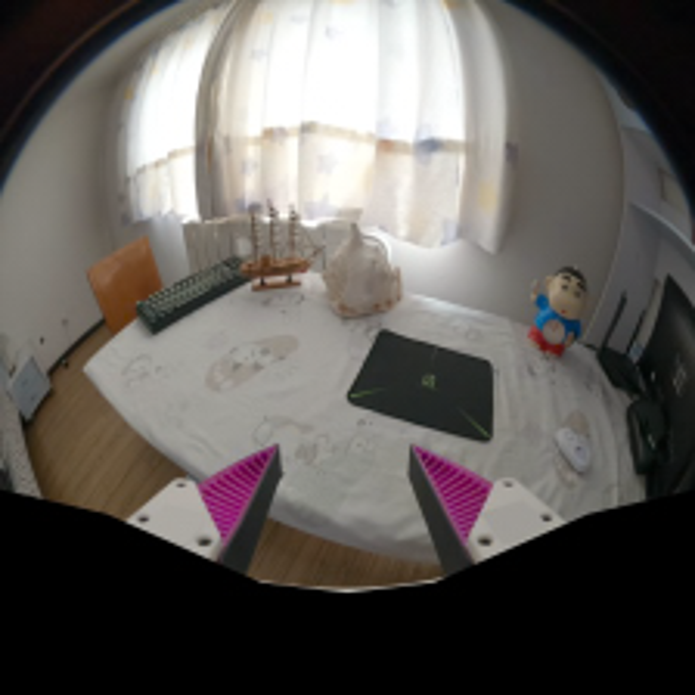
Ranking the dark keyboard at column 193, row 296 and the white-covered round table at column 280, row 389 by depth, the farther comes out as the dark keyboard.
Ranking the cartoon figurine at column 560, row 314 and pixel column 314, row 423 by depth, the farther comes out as the cartoon figurine at column 560, row 314.
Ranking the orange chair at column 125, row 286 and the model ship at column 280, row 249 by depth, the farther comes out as the orange chair.
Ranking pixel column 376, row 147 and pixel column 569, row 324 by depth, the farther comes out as pixel column 376, row 147.
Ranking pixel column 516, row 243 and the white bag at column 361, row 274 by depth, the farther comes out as pixel column 516, row 243.
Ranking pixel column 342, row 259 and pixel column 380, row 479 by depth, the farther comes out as pixel column 342, row 259.
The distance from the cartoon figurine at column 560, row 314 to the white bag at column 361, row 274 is 473 mm.
